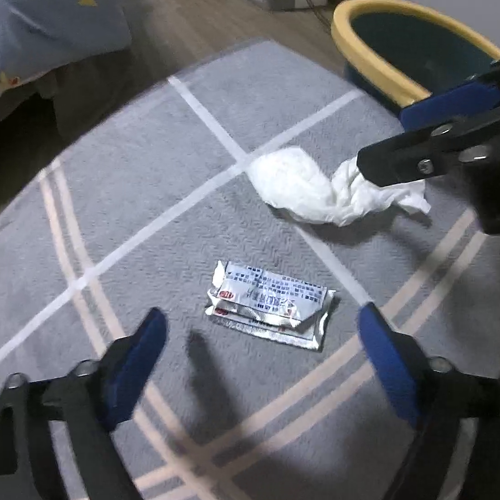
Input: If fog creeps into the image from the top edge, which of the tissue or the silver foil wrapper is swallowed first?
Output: The tissue.
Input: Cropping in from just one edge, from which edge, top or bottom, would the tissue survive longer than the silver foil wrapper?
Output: Bottom.
